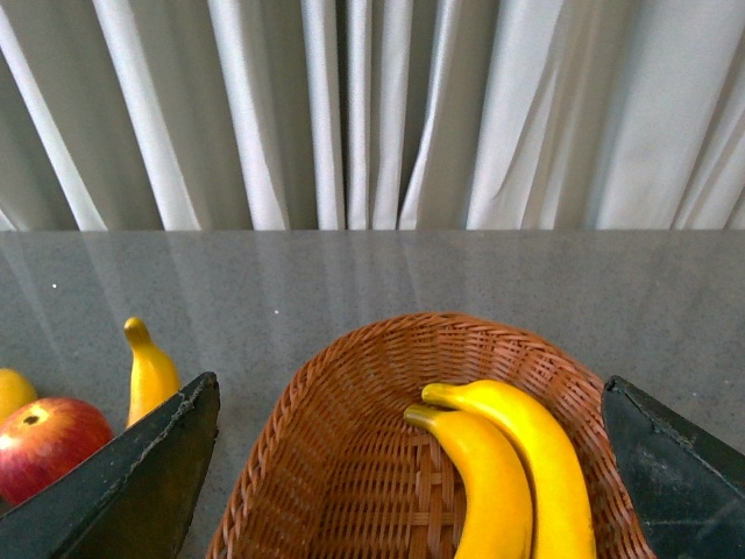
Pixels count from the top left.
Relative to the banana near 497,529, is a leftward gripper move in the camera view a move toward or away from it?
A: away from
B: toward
A

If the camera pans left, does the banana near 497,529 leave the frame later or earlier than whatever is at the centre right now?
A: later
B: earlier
B

